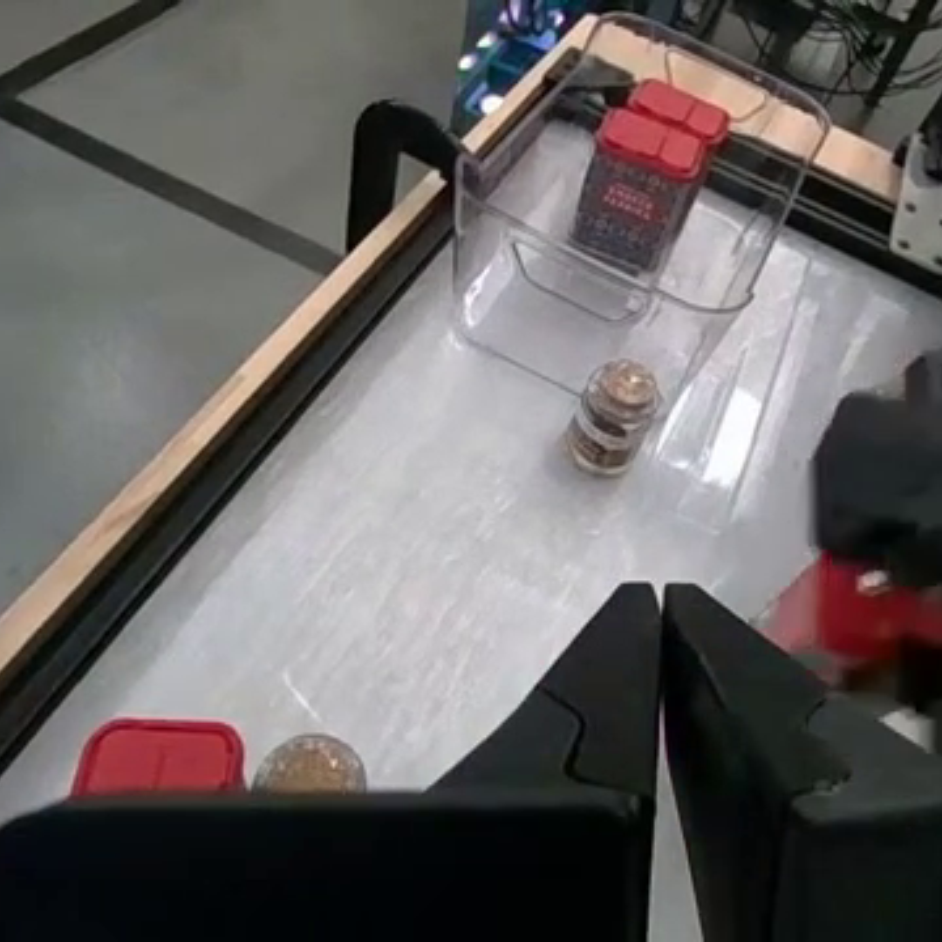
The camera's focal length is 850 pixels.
Rotate the picture 90 degrees clockwise: which edge, bottom or top, is the red box at (147, 754) now closer to?
(1) bottom (2) top
Answer:
(2) top
With the gripper at the image centre, which of its sides is more likely to bump the red box at (147, 754), right or left?
(1) left (2) right
Answer:
(1) left
